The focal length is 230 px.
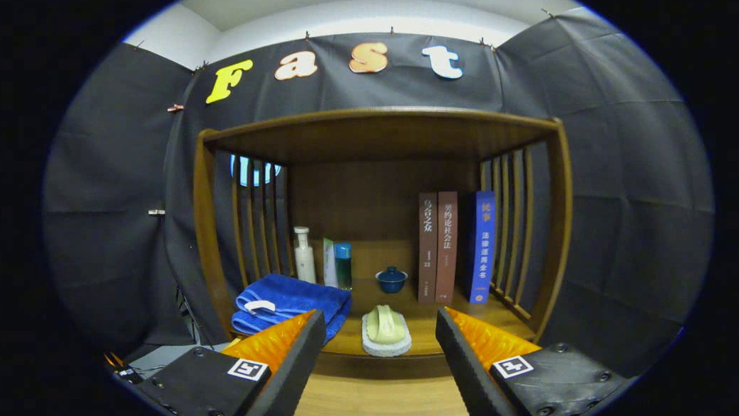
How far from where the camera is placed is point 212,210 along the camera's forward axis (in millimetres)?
302

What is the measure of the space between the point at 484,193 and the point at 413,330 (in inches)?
12.36

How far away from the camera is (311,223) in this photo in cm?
61.6

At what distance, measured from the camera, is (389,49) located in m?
0.921

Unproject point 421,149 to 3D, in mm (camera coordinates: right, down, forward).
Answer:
(106, -138, 457)

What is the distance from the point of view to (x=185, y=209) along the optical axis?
928 millimetres

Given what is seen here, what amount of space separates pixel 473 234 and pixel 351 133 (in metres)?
0.309

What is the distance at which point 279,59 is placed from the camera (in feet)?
3.096

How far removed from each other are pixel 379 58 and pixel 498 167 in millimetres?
913

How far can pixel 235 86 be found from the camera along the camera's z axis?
0.941m

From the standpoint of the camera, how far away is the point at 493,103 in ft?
2.905

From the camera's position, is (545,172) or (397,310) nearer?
(397,310)

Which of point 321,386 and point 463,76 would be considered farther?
point 463,76

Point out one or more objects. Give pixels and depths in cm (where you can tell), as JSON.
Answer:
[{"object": "bench", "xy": [383, 400]}, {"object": "folded blue towel", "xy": [290, 302], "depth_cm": 34.4}]

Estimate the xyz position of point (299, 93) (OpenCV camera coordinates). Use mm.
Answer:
(-336, -626, 939)

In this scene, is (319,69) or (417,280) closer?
(417,280)

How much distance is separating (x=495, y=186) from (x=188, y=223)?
4.345 feet

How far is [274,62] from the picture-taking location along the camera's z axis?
0.944 m
